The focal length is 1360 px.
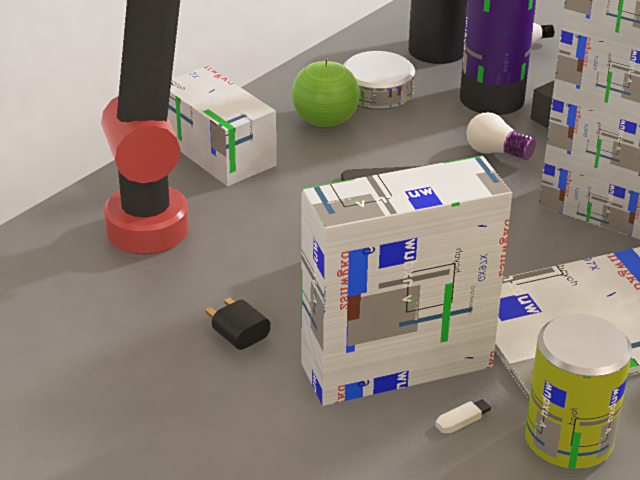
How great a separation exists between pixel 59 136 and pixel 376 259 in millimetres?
652

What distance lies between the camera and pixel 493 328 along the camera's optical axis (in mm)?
1184

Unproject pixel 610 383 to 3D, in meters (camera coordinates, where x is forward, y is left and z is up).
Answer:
(1.057, -0.226, -0.111)

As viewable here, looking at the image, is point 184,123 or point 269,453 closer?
point 269,453

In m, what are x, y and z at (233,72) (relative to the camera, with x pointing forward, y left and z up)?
(1.841, 0.117, 0.227)

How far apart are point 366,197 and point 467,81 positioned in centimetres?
50.9

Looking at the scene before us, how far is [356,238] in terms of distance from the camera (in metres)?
1.074

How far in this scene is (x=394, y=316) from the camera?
1.136 metres

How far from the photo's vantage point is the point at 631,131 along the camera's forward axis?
1.311m

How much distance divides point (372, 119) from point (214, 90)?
0.197 m

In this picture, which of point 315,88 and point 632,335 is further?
point 315,88

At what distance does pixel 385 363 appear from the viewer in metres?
1.164

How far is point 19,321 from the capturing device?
4.126 feet

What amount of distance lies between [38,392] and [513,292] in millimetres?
448

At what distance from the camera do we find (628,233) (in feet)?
4.506

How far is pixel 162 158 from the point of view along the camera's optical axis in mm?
1287

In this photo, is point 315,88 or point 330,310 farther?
point 315,88

